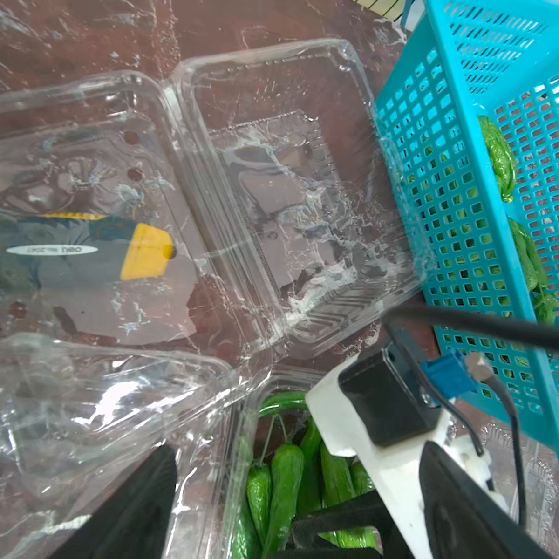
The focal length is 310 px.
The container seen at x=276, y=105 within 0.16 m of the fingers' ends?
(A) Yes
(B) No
(B)
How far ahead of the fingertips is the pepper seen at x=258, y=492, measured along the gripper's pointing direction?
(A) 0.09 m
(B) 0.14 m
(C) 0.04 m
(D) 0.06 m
(D)
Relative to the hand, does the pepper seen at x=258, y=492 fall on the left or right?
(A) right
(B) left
(B)
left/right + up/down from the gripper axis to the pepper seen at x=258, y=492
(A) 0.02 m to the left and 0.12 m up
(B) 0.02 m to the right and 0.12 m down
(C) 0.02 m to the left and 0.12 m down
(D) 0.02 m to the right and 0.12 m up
(C)
